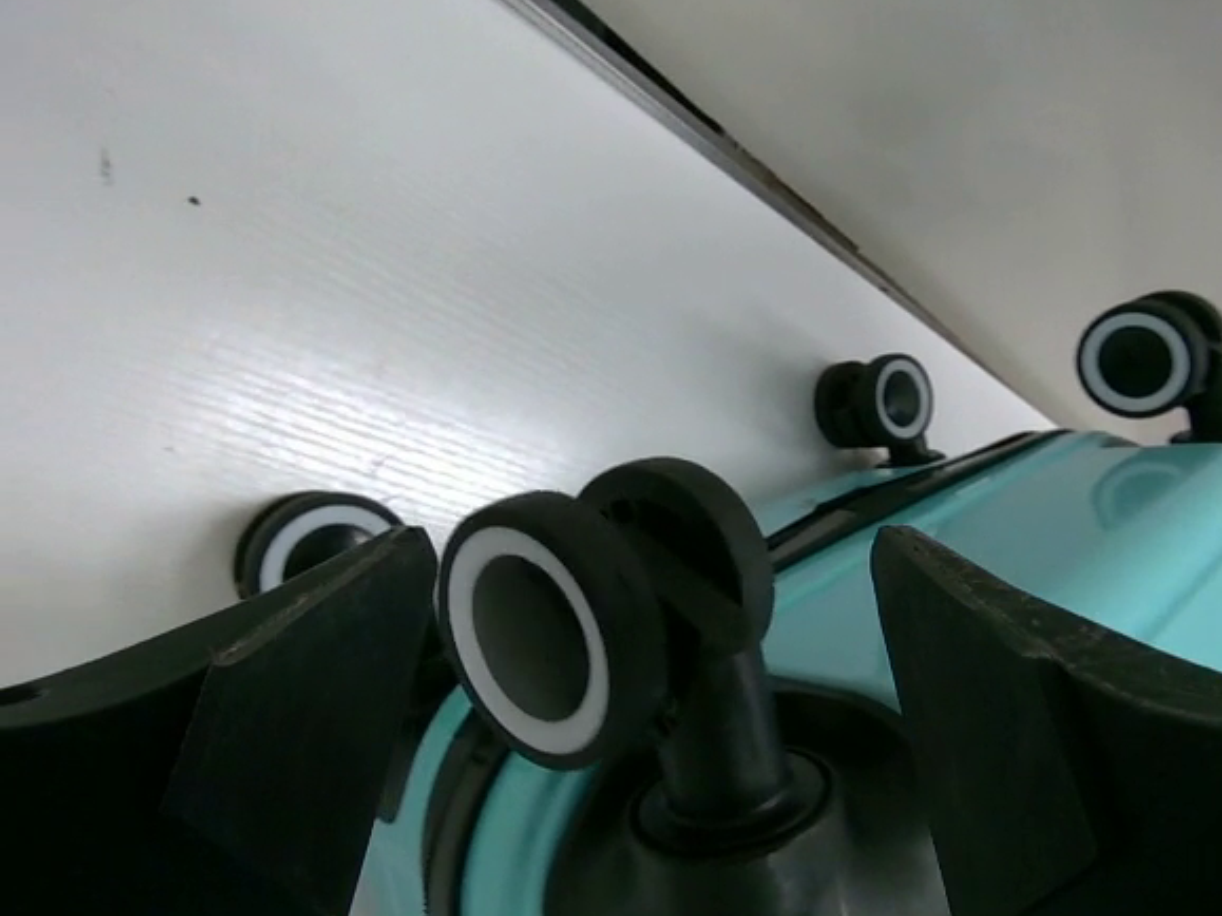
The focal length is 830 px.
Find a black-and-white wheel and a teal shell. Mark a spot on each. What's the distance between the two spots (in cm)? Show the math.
Black-and-white wheel: at (545, 602), depth ≈ 15.4 cm
Teal shell: at (1161, 543), depth ≈ 26.4 cm
Difference in the image plane ≈ 18.0 cm
Depth difference = 26.4 - 15.4 = 11.0 cm
Total distance = √(difference in the image plane² + depth difference²) = √(18.0² + 11.0²) = 21.1 cm
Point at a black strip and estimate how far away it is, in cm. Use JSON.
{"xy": [860, 507], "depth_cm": 31.7}
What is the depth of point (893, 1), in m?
0.365
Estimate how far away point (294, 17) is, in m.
0.314
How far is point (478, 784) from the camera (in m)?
0.204
